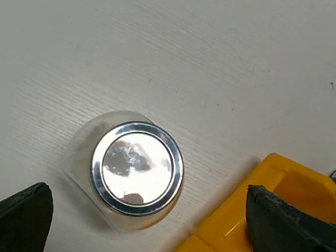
Laterally, the silver lid at [136, 165] lies away from the gripper tips by 0.5 inches to the left.
The remaining forward travel before the fingers are even with the silver lid at [136, 165] is 2.7 inches.
